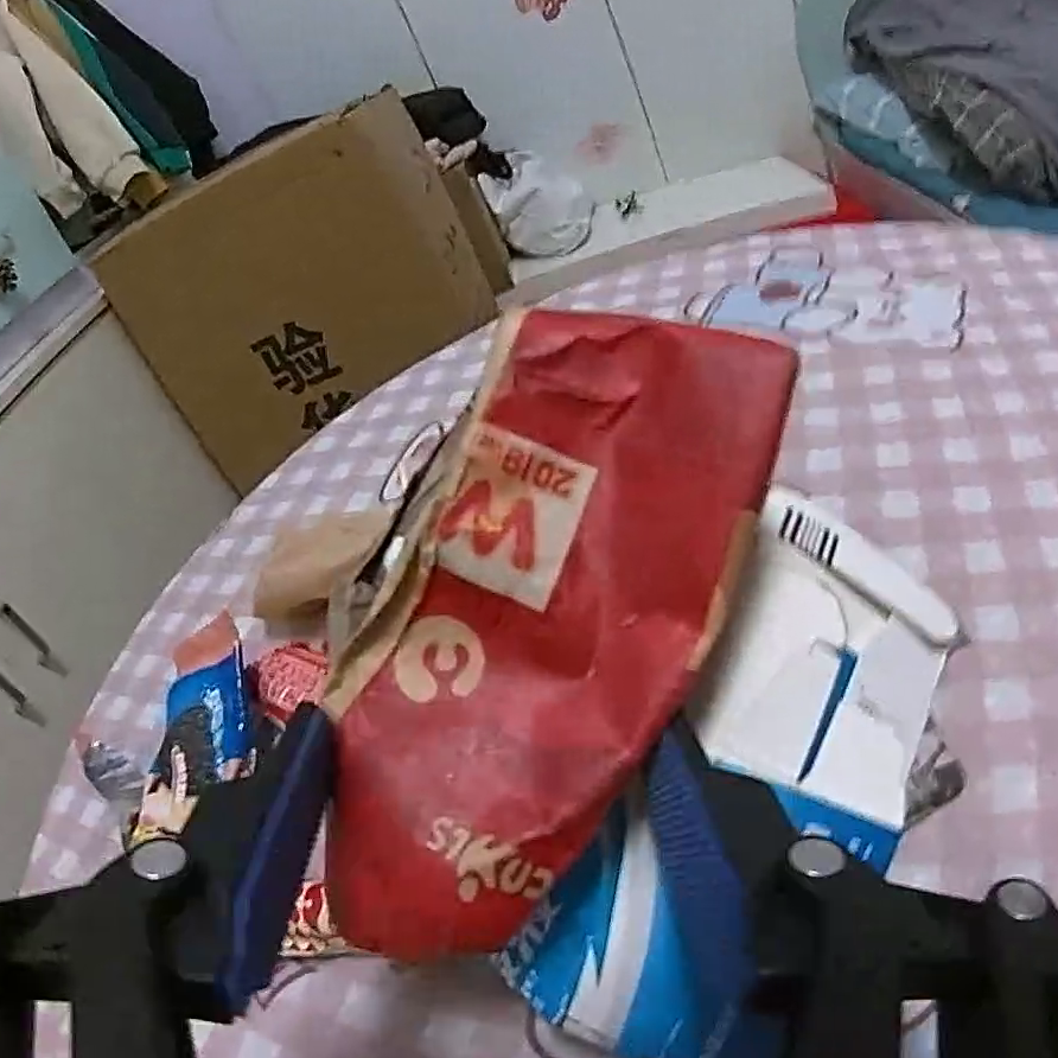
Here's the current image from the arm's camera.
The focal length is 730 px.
Question: check: width of the red packet at (545, 620) < 22mm? Write 1 for yes and 0 for no.
Answer: 0

Question: Figure out whether the red packet at (545, 620) or the brown cardboard box at (472, 203) is nearer the camera.
Answer: the red packet

